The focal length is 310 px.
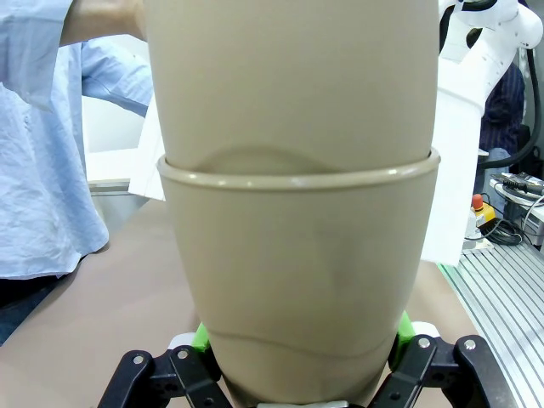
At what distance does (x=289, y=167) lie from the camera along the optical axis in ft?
0.20

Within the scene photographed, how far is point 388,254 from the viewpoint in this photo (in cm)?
7.1

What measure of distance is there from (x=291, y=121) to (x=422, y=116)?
32 millimetres

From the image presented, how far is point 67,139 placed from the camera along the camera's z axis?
413mm

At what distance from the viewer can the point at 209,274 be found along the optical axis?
0.08 meters

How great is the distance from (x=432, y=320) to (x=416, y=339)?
292 millimetres

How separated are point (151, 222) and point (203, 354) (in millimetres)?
591

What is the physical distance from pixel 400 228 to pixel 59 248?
1.611 ft

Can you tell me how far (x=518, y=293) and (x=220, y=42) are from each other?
2.531 ft

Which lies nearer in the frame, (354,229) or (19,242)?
(354,229)

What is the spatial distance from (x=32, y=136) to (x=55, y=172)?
0.08 metres

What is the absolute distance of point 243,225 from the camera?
0.215 feet

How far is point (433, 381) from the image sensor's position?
81 millimetres

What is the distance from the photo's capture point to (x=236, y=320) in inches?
3.12

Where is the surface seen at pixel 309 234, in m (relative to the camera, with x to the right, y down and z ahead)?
(0.008, 0.005, 0.064)

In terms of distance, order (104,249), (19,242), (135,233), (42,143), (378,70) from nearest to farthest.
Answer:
(378,70) < (19,242) < (42,143) < (104,249) < (135,233)

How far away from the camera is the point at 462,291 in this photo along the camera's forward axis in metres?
0.57

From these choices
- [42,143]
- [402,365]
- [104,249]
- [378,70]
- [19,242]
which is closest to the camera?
[378,70]

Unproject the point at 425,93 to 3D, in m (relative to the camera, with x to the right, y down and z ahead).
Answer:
(0.035, -0.026, 0.061)

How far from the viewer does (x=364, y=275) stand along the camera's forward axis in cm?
7.1

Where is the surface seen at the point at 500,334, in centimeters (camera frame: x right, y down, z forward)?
(42.6, 23.5, 42.9)

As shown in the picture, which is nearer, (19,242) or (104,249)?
(19,242)

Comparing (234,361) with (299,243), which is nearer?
(299,243)
